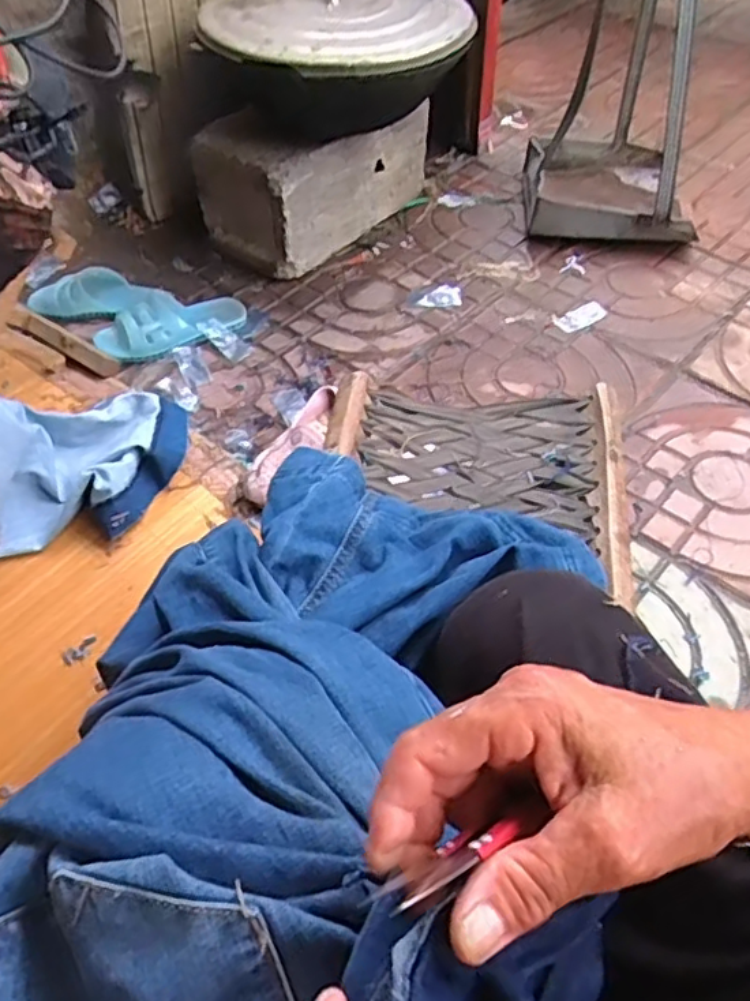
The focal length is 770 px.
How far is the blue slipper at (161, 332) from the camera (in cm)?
114.4
